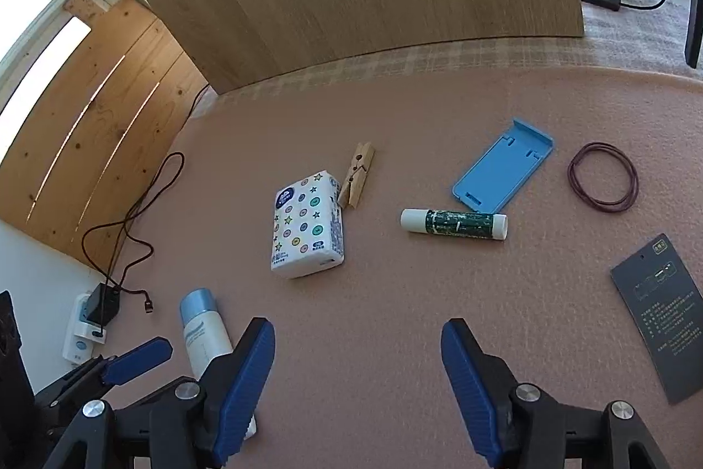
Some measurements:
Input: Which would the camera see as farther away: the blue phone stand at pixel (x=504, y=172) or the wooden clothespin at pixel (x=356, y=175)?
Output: the wooden clothespin
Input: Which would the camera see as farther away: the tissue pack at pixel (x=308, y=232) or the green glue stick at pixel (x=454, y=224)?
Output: the tissue pack
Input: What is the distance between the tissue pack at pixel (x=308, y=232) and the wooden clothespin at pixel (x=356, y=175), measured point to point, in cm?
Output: 6.2cm
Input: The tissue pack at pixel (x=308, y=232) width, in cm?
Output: 5.5cm
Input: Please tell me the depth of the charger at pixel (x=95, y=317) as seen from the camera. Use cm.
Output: 40.6cm
